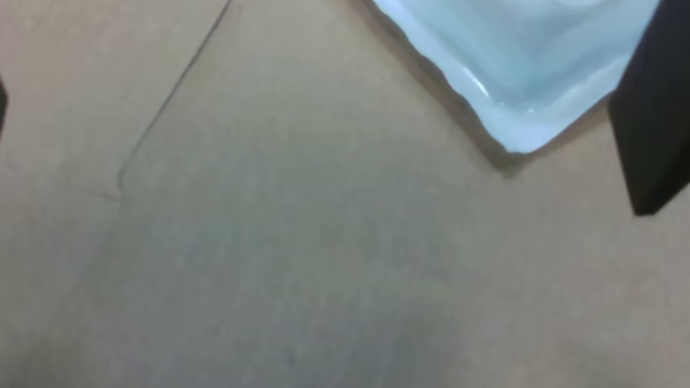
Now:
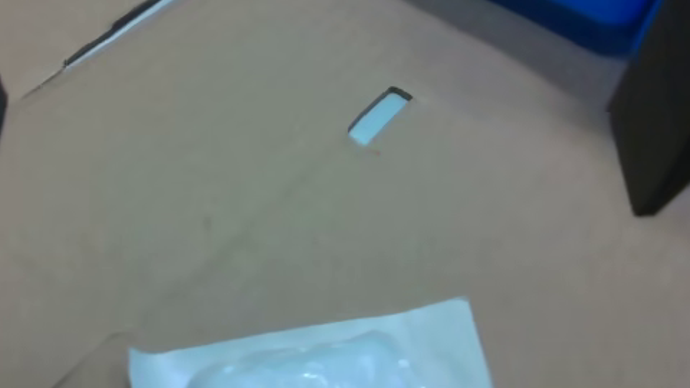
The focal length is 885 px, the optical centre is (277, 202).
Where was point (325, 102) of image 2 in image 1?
out of view
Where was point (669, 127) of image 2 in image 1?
on the gripper
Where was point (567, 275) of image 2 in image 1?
out of view
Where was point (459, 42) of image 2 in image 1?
out of view
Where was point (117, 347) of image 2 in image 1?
out of view
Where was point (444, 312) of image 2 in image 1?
out of view
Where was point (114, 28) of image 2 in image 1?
out of view
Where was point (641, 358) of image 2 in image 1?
out of view
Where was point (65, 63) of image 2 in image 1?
out of view
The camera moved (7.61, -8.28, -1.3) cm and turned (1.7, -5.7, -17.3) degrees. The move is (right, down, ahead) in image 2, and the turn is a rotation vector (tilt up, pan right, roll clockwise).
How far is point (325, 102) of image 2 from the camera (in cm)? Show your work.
Match in image 1: out of view, so can't triangulate
Depth by eye ≈ 27.4 cm
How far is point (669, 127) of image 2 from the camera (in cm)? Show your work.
Match in image 1: it moves with the camera, so can't triangulate
Depth by eye ≈ 10.1 cm
